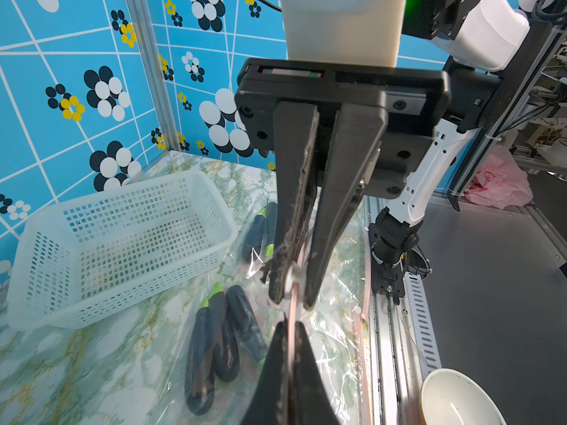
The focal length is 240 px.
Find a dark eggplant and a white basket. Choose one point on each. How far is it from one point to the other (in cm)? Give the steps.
Dark eggplant: pixel (240, 310), depth ~ 44.8 cm
White basket: pixel (110, 247), depth ~ 55.9 cm
Difference in the image plane ~ 34.1 cm
Depth difference = 55.9 - 44.8 = 11.1 cm
Distance = sqrt(difference in the image plane**2 + depth difference**2) = sqrt(34.1**2 + 11.1**2) = 35.9 cm
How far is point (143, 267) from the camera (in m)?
0.531
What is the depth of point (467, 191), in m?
0.797
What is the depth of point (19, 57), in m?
0.455
